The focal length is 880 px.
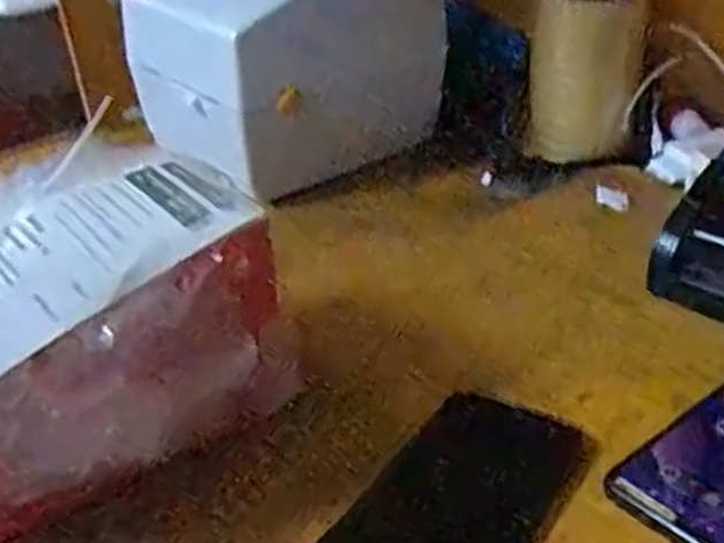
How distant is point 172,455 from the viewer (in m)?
0.430

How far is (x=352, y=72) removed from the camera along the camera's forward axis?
0.694m

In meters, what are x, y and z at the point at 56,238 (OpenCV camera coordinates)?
(-0.124, -0.013, 0.367)

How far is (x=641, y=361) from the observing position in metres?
0.508

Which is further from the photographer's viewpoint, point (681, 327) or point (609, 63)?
point (609, 63)

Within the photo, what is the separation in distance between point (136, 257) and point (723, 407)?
305mm

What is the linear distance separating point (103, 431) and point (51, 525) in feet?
0.182

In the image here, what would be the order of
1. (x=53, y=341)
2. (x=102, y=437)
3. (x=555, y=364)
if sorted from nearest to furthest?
(x=53, y=341)
(x=102, y=437)
(x=555, y=364)

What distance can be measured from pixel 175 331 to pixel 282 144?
0.310 m

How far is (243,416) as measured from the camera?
448 mm

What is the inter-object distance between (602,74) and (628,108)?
0.038 meters

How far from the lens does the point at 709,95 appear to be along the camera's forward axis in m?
0.725

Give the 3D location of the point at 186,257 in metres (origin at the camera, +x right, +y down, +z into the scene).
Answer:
(-0.075, -0.006, 0.382)

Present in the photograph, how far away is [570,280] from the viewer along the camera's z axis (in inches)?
22.85

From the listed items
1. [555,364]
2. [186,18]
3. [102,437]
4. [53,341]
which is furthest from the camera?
[186,18]

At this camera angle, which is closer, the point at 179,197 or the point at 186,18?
the point at 179,197

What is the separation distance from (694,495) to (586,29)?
0.420 m

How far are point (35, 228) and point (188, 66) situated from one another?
381mm

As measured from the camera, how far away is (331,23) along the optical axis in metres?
0.651

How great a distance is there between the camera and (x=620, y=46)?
69.5 centimetres

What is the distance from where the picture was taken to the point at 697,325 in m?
0.535

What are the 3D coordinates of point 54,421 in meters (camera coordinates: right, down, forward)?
(-0.127, 0.062, 0.374)

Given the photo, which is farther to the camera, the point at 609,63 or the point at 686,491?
the point at 609,63
